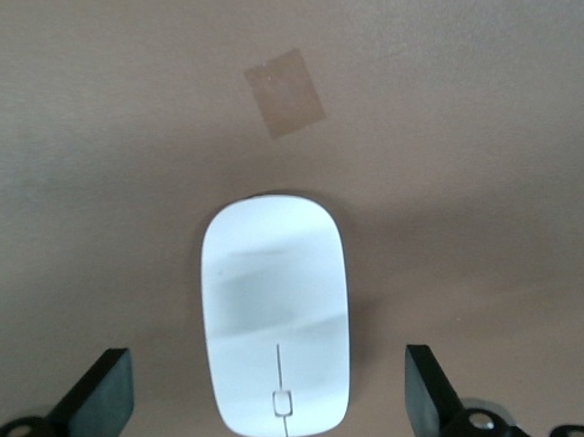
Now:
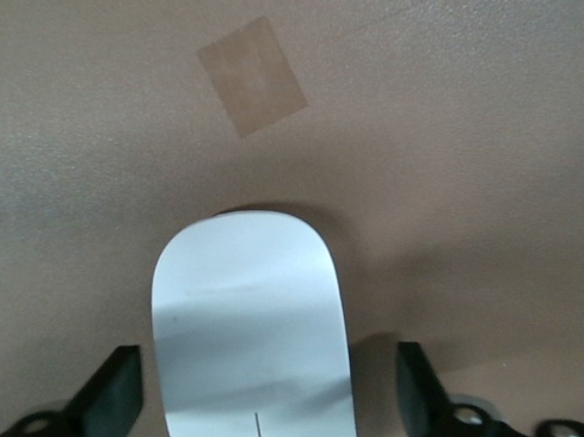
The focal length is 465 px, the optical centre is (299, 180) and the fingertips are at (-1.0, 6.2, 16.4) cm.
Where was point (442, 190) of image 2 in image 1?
[421, 186]
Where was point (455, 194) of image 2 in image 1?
[430, 189]
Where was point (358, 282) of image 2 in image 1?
[357, 250]
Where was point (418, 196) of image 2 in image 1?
[403, 190]
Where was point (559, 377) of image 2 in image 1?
[499, 324]
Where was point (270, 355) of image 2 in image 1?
[290, 299]
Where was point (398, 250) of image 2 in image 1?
[386, 229]
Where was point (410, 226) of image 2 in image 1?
[396, 211]
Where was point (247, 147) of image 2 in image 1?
[277, 146]
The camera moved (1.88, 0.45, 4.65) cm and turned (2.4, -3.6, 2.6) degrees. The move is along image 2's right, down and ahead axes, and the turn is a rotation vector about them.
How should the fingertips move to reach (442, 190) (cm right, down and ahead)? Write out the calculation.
In image 1: (421, 186)
Lens distortion: small, but the point shifts too little to triangulate reliably
Depth by eye ~ 14.5 cm
Right of the camera = (x - centre x) * depth / focal length = (442 - 299) * 14.5 / 465 = 4.5 cm
Down from the camera = (y - centre y) * depth / focal length = (190 - 180) * 14.5 / 465 = 0.3 cm
Offset = (right, down, depth) - fingertips = (4.5, 0.3, 14.5) - (-1.0, 6.2, 16.4) = (5.5, -5.9, -1.9) cm
Is that point where the fingertips would close? no
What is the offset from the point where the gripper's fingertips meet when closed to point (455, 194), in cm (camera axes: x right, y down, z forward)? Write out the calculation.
In image 1: (430, 189)
Lens distortion: small
Corrected for the turn = (430, 189) rotated by (-2.4, 3.6, -2.6) degrees = (463, 202)
Disparity in x = 463 - 455 = 8 px, too small to triangulate
Depth by eye ~ 14.5 cm
Right of the camera = (x - centre x) * depth / focal length = (455 - 299) * 14.5 / 465 = 4.9 cm
Down from the camera = (y - centre y) * depth / focal length = (194 - 180) * 14.5 / 465 = 0.4 cm
Offset = (right, down, depth) - fingertips = (4.9, 0.4, 14.5) - (-1.0, 6.2, 16.4) = (5.9, -5.8, -1.9) cm
Is that point where the fingertips would close? no
